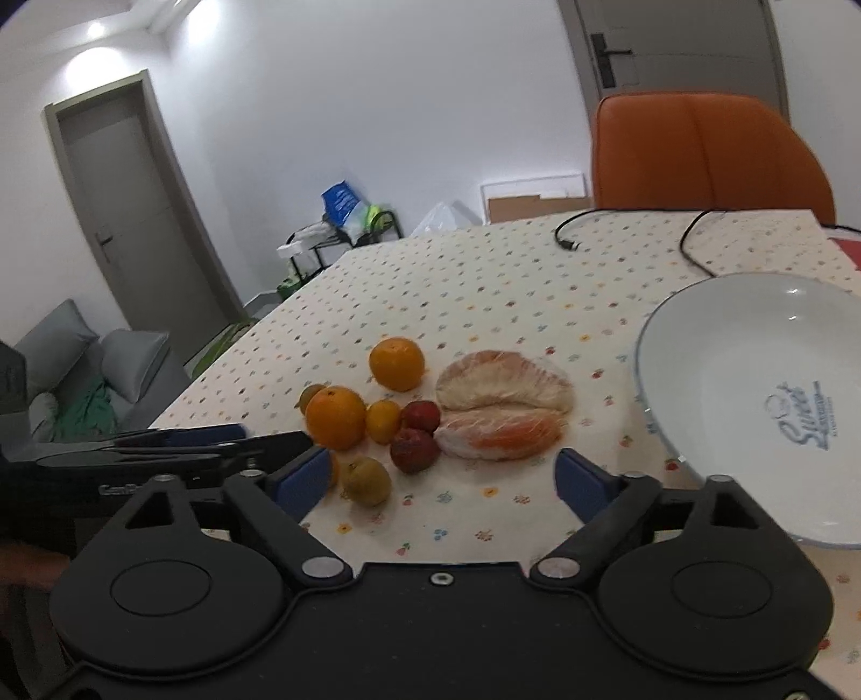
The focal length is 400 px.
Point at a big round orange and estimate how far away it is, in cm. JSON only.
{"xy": [336, 417], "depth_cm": 23.9}
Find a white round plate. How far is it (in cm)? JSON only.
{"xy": [754, 398], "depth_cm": 17.8}
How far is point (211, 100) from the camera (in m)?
1.84
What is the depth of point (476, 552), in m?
0.17
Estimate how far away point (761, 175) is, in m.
0.46
